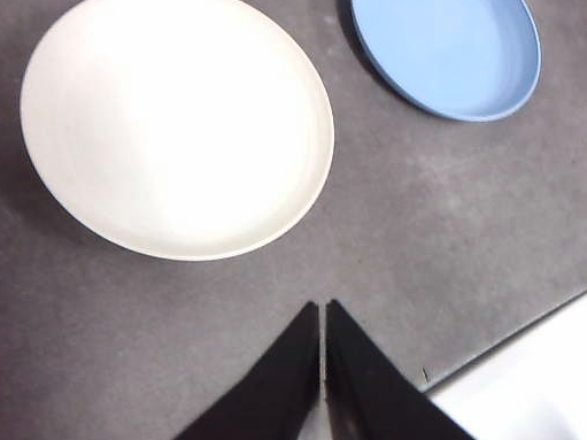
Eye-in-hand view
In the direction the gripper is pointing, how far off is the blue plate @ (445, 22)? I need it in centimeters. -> 42.0 centimeters.
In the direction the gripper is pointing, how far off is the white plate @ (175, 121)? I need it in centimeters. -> 25.8 centimeters.
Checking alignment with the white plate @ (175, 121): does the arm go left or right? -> Left.
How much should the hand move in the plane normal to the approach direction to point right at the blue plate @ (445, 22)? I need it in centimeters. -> 11.5 centimeters right, 4.7 centimeters up.
